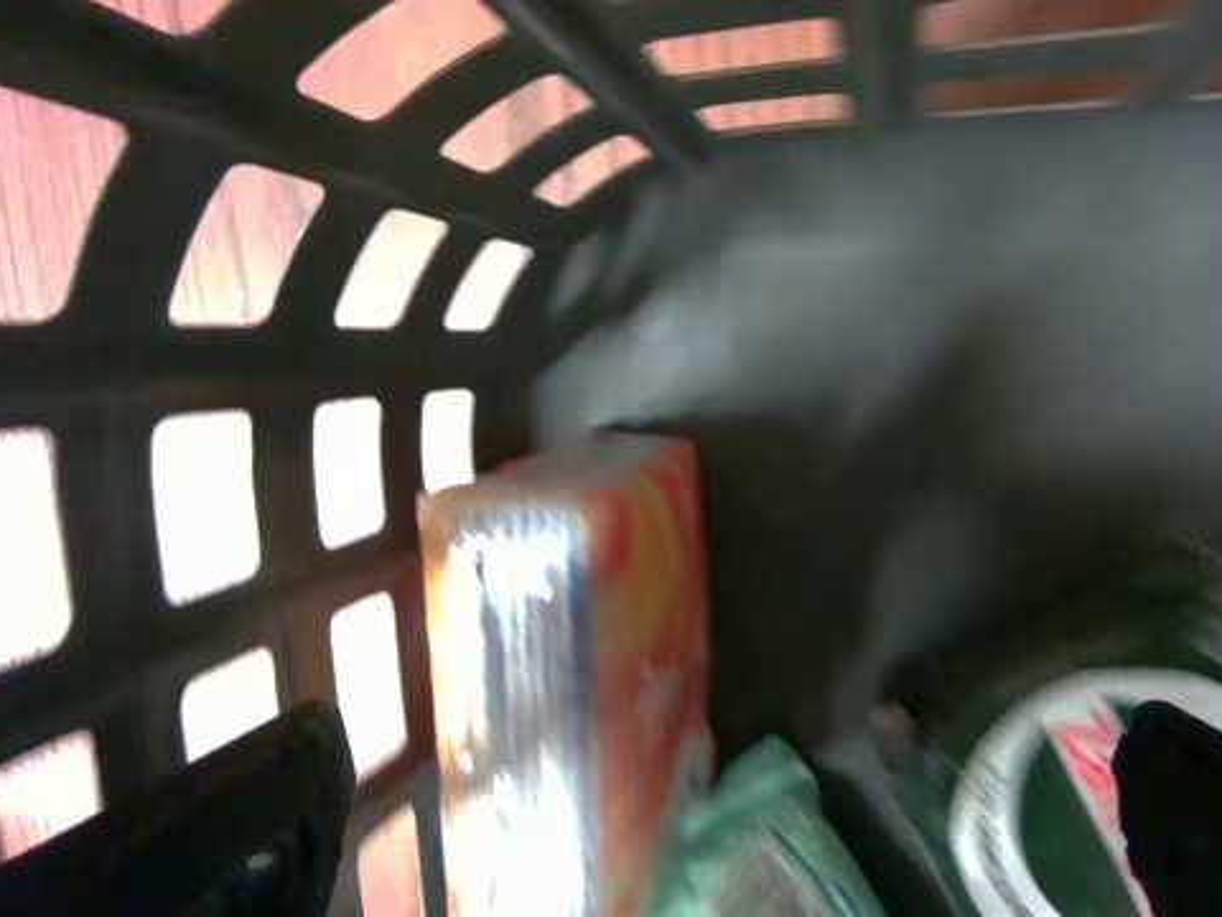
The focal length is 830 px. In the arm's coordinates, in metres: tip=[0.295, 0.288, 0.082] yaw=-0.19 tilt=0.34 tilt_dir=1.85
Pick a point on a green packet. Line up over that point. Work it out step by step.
Green packet: pixel (757, 862)
Spot straight below the gripper: (776, 586)
Gap right in the picture: about -0.001 m
Gap up in the picture: about -0.046 m
Picture right, in the arm's axes = (cos(yaw), sin(yaw)) = (cos(-0.19), sin(-0.19)) = (0.982, -0.189)
Picture up, in the arm's axes = (-sin(yaw), cos(yaw)) = (0.189, 0.982)
Move = gap right * picture right + gap up * picture up = -0.001 * (0.982, -0.189) + (-0.046) * (0.189, 0.982) = (-0.010, -0.045) m
New position = tip + move = (0.295, 0.288) + (-0.010, -0.045) = (0.285, 0.243) m
Length of the move = sqrt((-0.010)^2 + (-0.045)^2) = 0.046 m
Lined up already (within 0.02 m)? 0.046 >= 0.02, so no
